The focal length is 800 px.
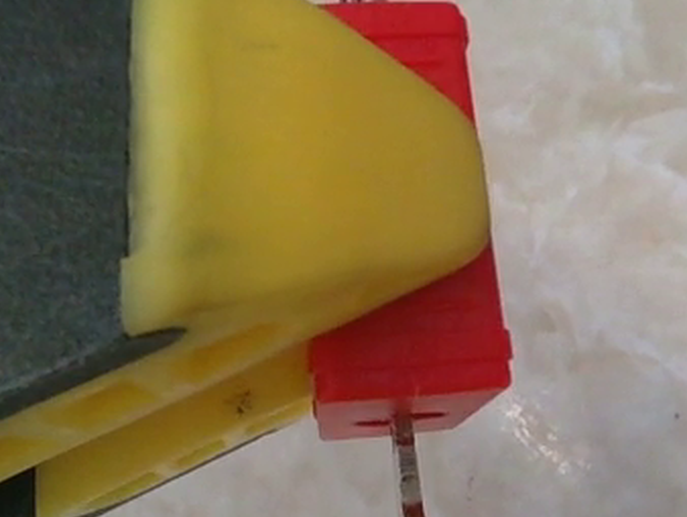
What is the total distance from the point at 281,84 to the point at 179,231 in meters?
0.017

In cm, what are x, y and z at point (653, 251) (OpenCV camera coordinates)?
(11.7, -0.3, 29.4)

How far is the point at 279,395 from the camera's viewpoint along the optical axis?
11.2 centimetres

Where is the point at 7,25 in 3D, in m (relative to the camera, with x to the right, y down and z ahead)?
(-0.026, -0.018, 0.064)

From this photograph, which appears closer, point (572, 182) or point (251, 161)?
point (251, 161)

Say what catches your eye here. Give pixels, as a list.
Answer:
- thin silvery key [409,503]

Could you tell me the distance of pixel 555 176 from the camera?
32.8 cm

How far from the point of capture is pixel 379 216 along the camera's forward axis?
0.071 metres

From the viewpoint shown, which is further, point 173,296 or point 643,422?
point 643,422

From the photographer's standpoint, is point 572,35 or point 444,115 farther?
point 572,35

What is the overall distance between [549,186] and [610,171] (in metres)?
0.026

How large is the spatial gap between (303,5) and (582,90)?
28.9 cm

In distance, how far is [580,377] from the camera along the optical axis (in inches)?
11.41

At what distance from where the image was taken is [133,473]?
11.0 centimetres

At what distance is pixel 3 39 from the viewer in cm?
6.4

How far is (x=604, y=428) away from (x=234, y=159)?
247 millimetres

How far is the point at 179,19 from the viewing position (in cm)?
6.5

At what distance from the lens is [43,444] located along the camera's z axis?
7.5cm
